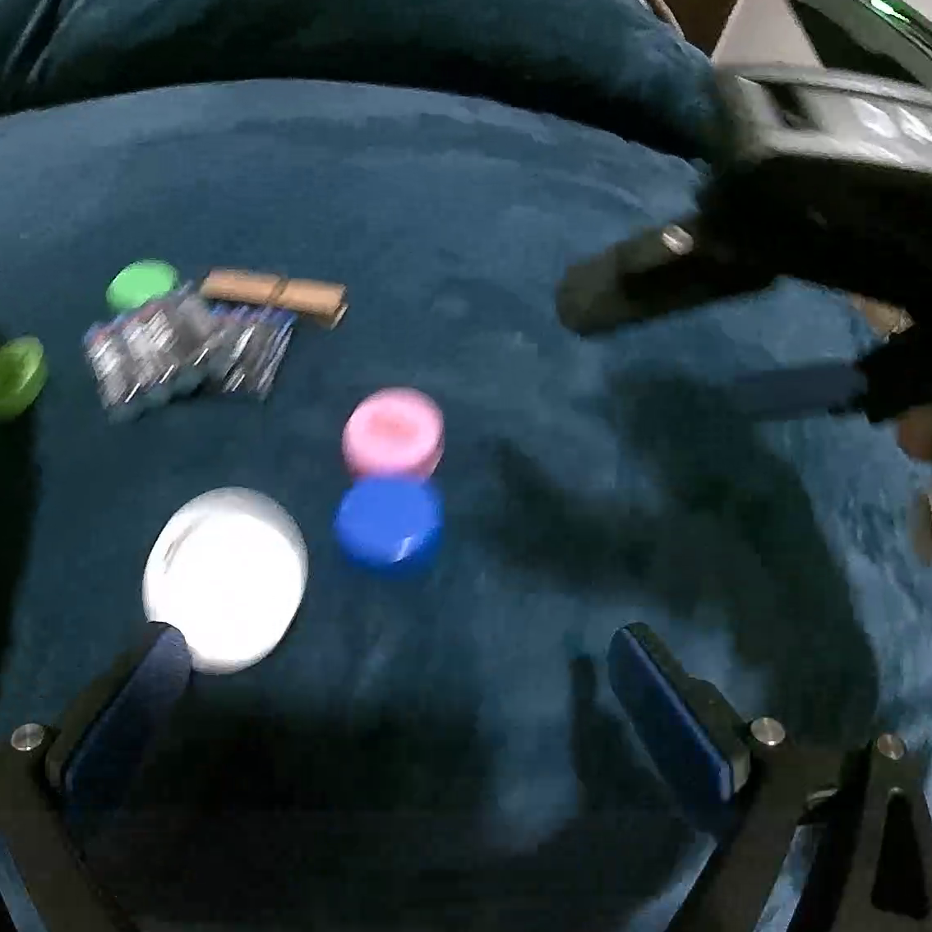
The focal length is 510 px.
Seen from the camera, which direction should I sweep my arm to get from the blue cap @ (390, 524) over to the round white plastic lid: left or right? left
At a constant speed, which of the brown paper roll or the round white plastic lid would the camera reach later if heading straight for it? the brown paper roll
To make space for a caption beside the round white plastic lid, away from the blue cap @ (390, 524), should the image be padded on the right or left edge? left
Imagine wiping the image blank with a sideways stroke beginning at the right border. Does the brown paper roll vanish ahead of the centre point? no
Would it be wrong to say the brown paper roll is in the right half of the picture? yes
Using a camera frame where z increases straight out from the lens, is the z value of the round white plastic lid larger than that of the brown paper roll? no
